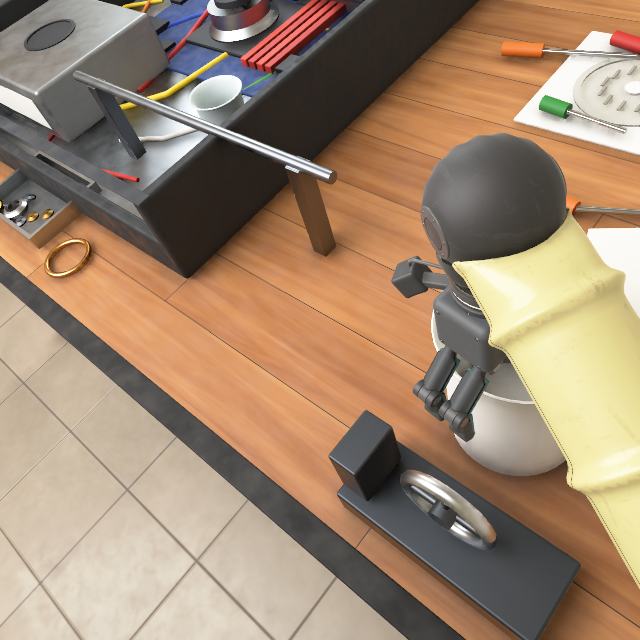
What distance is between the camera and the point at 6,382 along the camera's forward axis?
2.022 m

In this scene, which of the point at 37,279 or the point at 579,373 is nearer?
the point at 579,373

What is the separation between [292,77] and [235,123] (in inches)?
5.66

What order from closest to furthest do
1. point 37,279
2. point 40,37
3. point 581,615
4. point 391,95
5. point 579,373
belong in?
1. point 579,373
2. point 581,615
3. point 37,279
4. point 391,95
5. point 40,37

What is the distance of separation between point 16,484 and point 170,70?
1305 millimetres

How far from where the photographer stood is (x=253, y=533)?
151.3 cm

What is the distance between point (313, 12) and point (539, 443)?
4.002 ft

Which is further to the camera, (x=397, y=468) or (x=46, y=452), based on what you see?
(x=46, y=452)

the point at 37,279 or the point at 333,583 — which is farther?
the point at 333,583

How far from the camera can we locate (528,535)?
0.624 metres

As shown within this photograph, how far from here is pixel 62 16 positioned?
1.470 metres

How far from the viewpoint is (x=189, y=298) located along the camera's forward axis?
3.321 feet

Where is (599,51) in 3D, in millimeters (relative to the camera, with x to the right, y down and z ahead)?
(544, -522, 1118)

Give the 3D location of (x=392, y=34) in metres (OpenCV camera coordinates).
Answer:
(0.147, -0.578, 1.163)

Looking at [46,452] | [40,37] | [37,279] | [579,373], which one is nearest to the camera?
[579,373]

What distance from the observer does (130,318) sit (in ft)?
3.336

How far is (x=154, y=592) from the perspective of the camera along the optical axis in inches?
58.39

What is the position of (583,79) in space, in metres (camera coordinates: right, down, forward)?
(0.500, -0.457, 1.091)

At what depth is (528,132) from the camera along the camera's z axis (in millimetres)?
1059

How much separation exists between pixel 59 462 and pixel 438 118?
148.3 cm

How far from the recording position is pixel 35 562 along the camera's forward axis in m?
1.606

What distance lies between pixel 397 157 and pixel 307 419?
0.558 meters

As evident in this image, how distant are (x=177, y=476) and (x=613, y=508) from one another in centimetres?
150.9
